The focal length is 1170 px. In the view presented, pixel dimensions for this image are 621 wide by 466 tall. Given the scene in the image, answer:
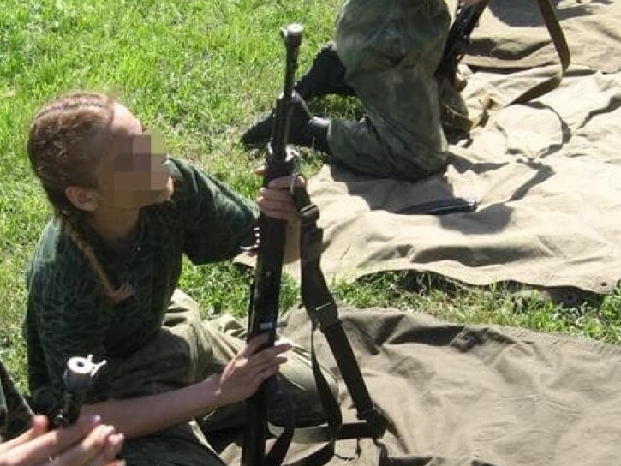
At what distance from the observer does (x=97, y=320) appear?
365cm

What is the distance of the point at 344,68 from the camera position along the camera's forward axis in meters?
6.88

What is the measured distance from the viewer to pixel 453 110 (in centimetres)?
690

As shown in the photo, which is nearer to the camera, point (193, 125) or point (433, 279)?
point (433, 279)

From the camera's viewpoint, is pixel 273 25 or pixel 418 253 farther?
pixel 273 25

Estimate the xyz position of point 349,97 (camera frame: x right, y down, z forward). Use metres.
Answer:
(0.24, -0.83, 7.28)

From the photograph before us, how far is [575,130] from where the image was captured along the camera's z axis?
673cm

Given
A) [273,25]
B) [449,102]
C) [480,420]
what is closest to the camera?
[480,420]

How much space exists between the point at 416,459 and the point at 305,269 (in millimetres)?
786

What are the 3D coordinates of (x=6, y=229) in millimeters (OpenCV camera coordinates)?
(-1519, -20, 5796)

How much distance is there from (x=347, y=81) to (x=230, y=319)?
245 cm

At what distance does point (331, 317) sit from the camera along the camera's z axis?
3921 millimetres

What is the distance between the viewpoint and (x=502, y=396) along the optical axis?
447cm

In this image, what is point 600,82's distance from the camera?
23.9ft

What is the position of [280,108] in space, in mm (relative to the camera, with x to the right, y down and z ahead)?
(-89, -366, 3479)

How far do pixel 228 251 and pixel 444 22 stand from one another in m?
3.06

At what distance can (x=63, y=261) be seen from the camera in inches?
142

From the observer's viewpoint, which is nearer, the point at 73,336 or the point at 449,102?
the point at 73,336

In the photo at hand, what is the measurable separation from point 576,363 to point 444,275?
0.95m

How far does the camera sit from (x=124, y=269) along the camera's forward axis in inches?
146

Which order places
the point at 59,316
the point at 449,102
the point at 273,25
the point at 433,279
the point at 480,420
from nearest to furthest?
the point at 59,316, the point at 480,420, the point at 433,279, the point at 449,102, the point at 273,25

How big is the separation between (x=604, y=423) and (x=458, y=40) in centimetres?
312

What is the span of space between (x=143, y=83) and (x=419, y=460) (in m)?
4.00
